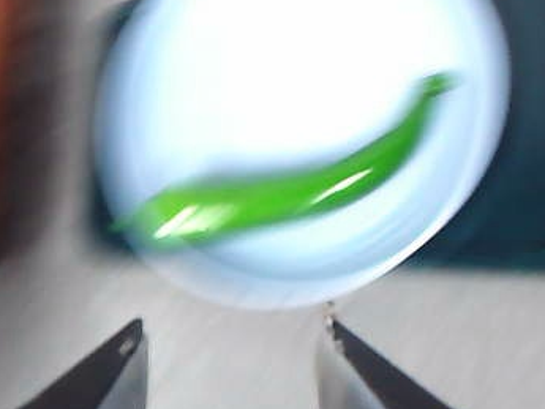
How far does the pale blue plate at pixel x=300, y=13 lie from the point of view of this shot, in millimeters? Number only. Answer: 377
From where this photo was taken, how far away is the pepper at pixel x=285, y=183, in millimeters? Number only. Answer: 336
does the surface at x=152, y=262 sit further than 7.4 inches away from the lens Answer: Yes.
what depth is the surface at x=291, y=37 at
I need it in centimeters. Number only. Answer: 37.9
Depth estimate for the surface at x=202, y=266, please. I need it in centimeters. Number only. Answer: 37.4
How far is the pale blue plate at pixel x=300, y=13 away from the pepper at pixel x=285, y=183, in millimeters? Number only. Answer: 100
